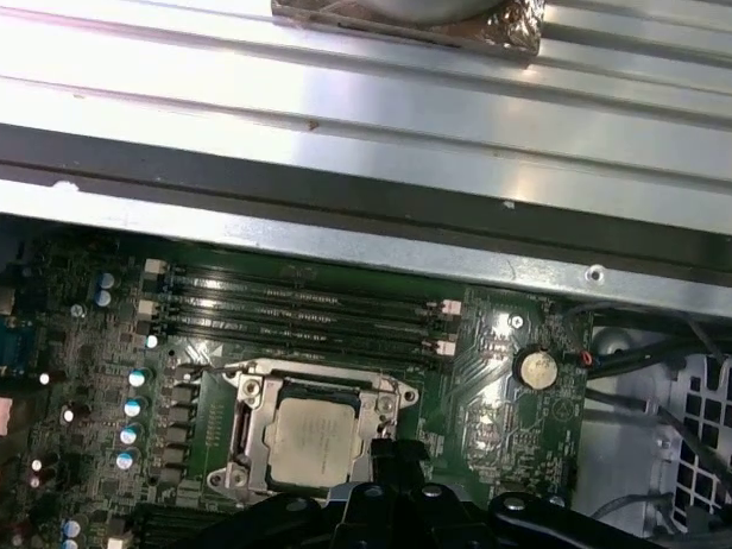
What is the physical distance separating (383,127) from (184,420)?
20.0 centimetres

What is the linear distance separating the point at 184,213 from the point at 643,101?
0.996 ft

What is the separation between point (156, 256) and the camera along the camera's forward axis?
0.249 meters

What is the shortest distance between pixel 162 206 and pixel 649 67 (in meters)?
0.319

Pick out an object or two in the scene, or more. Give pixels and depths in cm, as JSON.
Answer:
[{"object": "coin battery", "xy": [534, 366], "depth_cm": 25.2}, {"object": "cpu", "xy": [310, 440], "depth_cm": 24.1}]

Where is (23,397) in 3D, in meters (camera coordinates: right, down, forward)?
(-0.163, 0.059, 0.221)

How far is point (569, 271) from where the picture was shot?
105 mm

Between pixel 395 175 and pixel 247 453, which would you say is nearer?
pixel 247 453

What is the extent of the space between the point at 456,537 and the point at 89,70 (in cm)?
31.3

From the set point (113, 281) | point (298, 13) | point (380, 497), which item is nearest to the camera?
point (380, 497)

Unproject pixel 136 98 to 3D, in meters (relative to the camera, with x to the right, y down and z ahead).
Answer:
(-0.137, -0.105, 0.280)

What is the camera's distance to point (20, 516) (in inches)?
9.10

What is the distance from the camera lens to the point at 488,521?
0.107 meters

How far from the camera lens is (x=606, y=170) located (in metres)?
0.291

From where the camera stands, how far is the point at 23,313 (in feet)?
0.785

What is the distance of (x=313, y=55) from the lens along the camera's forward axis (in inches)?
11.25

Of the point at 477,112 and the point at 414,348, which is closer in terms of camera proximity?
the point at 414,348

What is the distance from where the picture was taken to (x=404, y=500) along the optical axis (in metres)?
0.117
